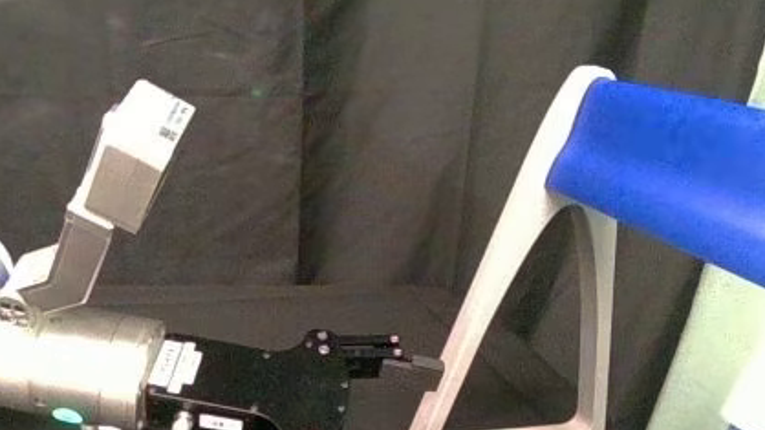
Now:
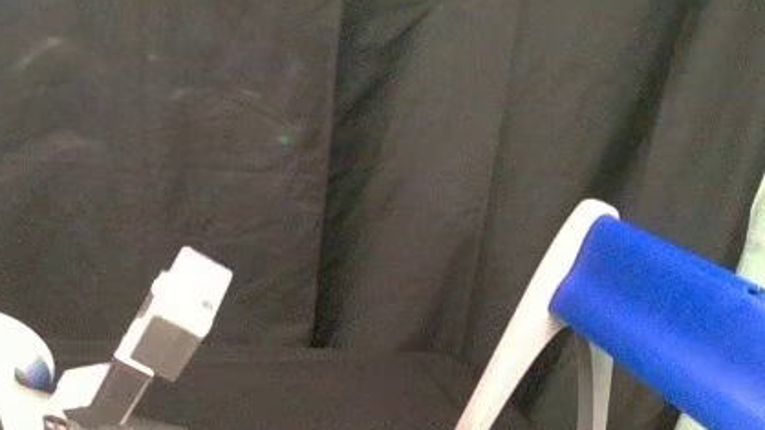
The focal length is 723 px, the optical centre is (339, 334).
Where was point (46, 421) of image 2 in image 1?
[1, 307]
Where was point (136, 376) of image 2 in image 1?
[94, 232]
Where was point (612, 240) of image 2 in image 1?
[610, 101]
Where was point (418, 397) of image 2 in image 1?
[410, 326]
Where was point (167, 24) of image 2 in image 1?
out of view
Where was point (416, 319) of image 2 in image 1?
[404, 250]
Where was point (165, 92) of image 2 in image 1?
[126, 12]
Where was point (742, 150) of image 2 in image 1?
[733, 50]
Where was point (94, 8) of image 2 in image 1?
out of view
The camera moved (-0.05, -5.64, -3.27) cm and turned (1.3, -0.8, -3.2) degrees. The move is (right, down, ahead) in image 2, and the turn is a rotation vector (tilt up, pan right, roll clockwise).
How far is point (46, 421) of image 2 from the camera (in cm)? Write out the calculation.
Match in image 1: (1, 307)
Lens distortion: small
Corrected for the turn = (1, 307) rotated by (-1.3, 0.8, 3.2) degrees = (15, 305)
Parallax in y = 305 - 421 = -116 px
Pixels from centre = 305 - 334 = -29 px
Depth = (focal length × move down - pixels from centre × move ahead) / parallax = (723 × (-5.64) - (-29) × (-3.27)) / (-116) = (-4077.72 - 94.83) / (-116) = -4172.55 / (-116) = 36.0 cm
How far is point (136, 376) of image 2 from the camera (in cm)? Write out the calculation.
Match in image 1: (94, 232)
Lens distortion: small
Corrected for the turn = (94, 232) rotated by (-1.3, 0.8, 3.2) degrees = (112, 236)
Parallax in y = 236 - 376 = -140 px
Pixels from centre = 236 - 334 = -98 px
Depth = (focal length × move down - pixels from centre × move ahead) / parallax = (723 × (-5.64) - (-98) × (-3.27)) / (-140) = (-4077.72 - 320.46) / (-140) = -4398.18 / (-140) = 31.4 cm
